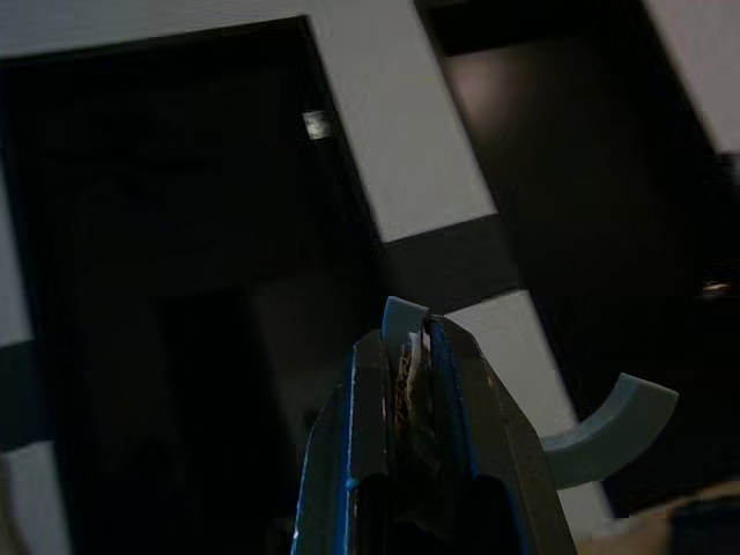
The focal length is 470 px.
1. Measure pixel x=493, y=435 to pixel x=547, y=509, straight line. Give it in centimeters. No need to be exact. Digits only.
1
2. Tell me if pixel x=376, y=435 is beyond 20 centimetres from the camera. Return a boolean.
false
3. Report the depth value at pixel x=422, y=435. Give it in centimeters. No need to be exact. Digits only.
8
4. Depth estimate for pixel x=532, y=493, please. Give it in centimeters. No need to be exact. Digits only.
6
5. depth from camera for pixel x=454, y=364
Give it in centimeters. No need to be exact. Digits only.
8
